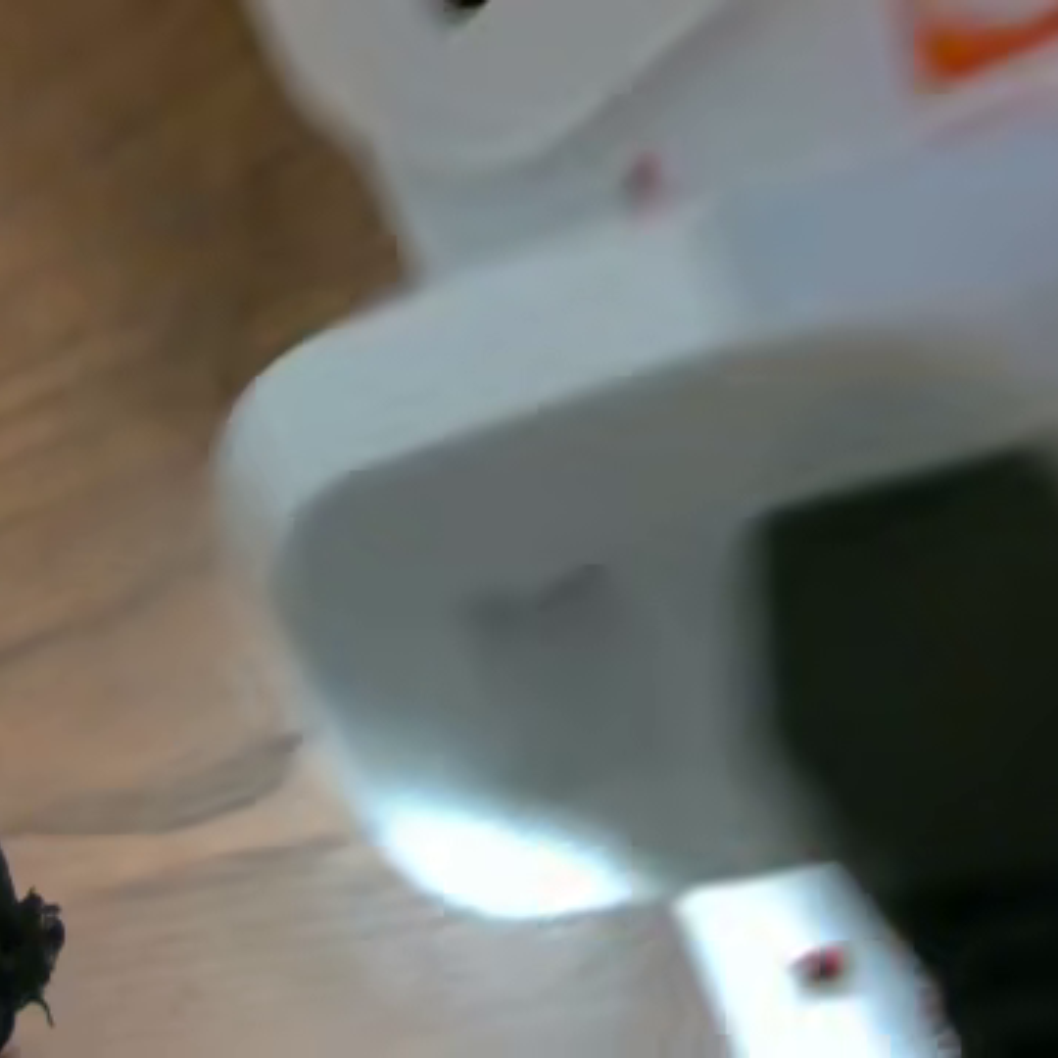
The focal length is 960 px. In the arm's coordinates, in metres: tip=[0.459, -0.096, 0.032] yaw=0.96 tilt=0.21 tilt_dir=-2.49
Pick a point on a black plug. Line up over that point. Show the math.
Black plug: at (988, 677)
Going straight down, the gripper lands at: (497, 662)
Offset right in the picture ~ 0.036 m
Offset up in the picture ~ 0.039 m
Picture right, in the arm's axes = (cos(yaw), sin(yaw)) = (cos(0.96), sin(0.96)) = (0.574, 0.819)
Picture up, in the arm's axes = (-sin(yaw), cos(yaw)) = (-0.819, 0.574)
Move = offset right * picture right + offset up * picture up = 0.036 * (0.574, 0.819) + 0.039 * (-0.819, 0.574) = (-0.011, 0.052) m
Goal = tip + move = (0.459, -0.096) + (-0.011, 0.052) = (0.448, -0.044) m
Distance to move = sqrt((-0.011)**2 + 0.052**2) = 0.053 m
Already lined up (within 0.02 m)? 0.053 >= 0.02, so no
